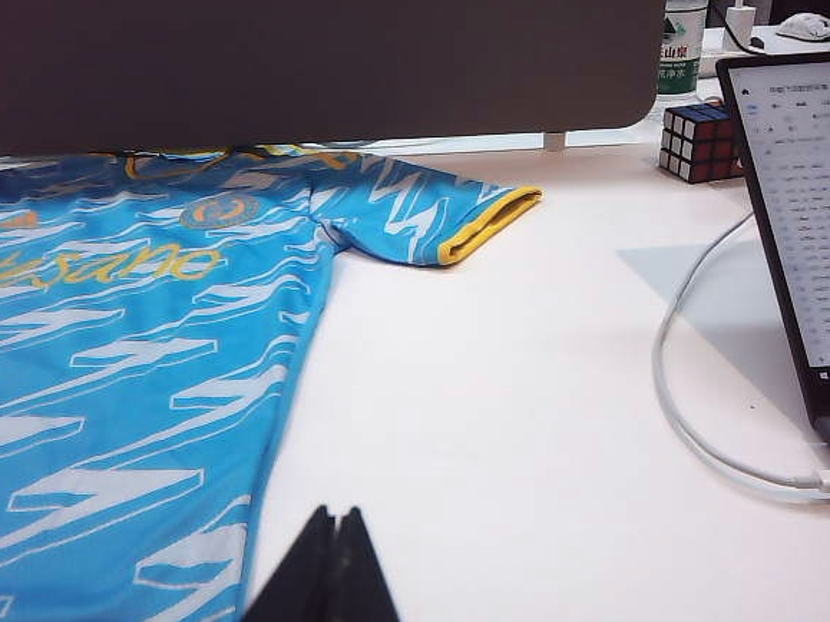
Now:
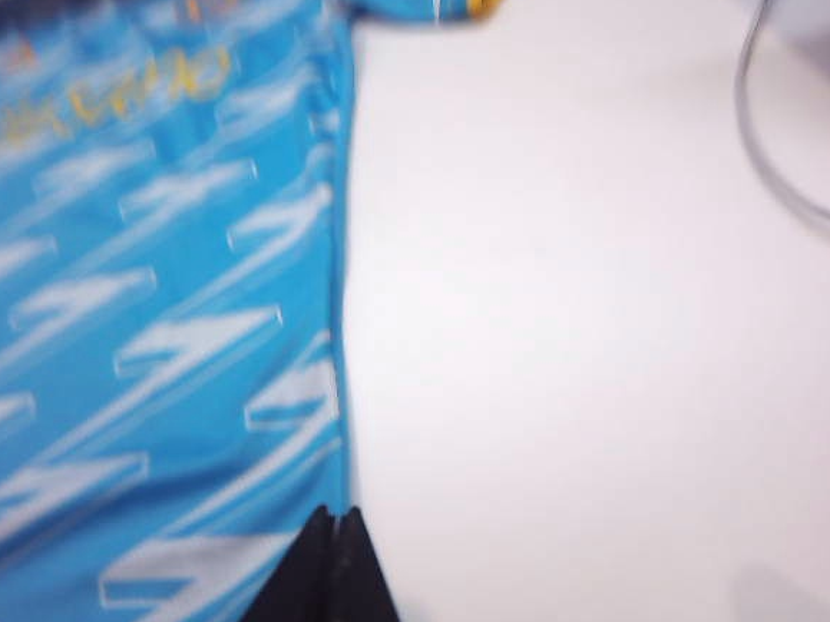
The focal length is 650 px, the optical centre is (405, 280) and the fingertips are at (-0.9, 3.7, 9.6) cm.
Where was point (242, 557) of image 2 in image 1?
out of view
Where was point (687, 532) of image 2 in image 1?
out of view
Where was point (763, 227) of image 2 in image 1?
[670, 463]
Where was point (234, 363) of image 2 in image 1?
[138, 514]
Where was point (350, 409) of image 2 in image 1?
[251, 577]
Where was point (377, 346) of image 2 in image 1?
[296, 518]
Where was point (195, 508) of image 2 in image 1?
out of view
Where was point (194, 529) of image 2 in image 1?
out of view
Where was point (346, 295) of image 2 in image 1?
[275, 467]
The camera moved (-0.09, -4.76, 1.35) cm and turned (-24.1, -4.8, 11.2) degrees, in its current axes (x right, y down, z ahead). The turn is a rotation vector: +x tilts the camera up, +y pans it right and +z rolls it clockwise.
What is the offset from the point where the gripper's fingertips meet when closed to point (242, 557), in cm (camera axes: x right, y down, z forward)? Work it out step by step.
Match in image 1: out of view, so can't triangulate
Depth ≈ 26.4 cm
Right of the camera = (x - centre x) * depth / focal length = (242 - 405) * 26.4 / 650 = -6.6 cm
Down from the camera = (y - centre y) * depth / focal length = (557 - 280) * 26.4 / 650 = 11.3 cm
Offset = (right, down, depth) - fingertips = (-6.6, 11.3, 26.4) - (-0.9, 3.7, 9.6) = (-5.7, 7.6, 16.8) cm
If I closed now, would that point be between the fingertips? no
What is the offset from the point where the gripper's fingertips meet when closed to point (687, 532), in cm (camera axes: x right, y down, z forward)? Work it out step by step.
Match in image 1: out of view, so can't triangulate
Depth ≈ 22.8 cm
Right of the camera = (x - centre x) * depth / focal length = (687 - 405) * 22.8 / 650 = 9.9 cm
Down from the camera = (y - centre y) * depth / focal length = (532 - 280) * 22.8 / 650 = 8.8 cm
Offset = (right, down, depth) - fingertips = (9.9, 8.8, 22.8) - (-0.9, 3.7, 9.6) = (10.8, 5.1, 13.2) cm
If I closed now, would that point be between the fingertips? no
